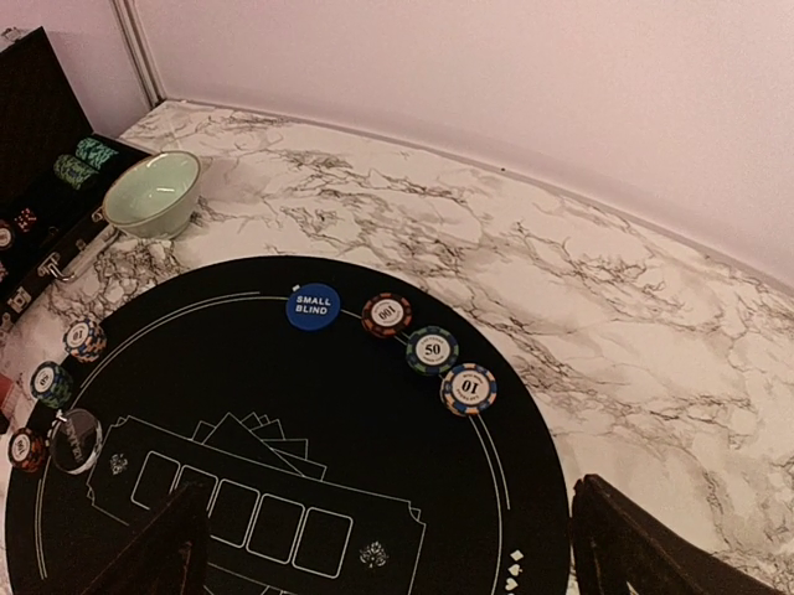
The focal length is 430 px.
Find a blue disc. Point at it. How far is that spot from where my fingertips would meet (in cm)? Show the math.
Where the fingertips would meet: at (391, 511), depth ≈ 9.4 cm
Blue disc: at (313, 304), depth ≈ 37.4 cm
Ahead = object depth - fingertip depth = 37.4 - 9.4 = 28.0 cm
Right of the fingertips ≈ -6.6 cm
Down from the fingertips ≈ -4.3 cm
Straight-line distance = sqrt(ahead^2 + right^2 + down^2) = sqrt(28.0^2 + (-6.6)^2 + (-4.3)^2) = 29.1 cm
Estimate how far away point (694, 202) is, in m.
0.400
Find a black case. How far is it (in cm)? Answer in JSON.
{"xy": [42, 117], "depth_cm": 46.8}
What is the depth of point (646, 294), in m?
0.375
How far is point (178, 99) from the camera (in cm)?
66.4
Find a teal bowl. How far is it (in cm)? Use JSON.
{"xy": [142, 189], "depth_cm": 43.3}
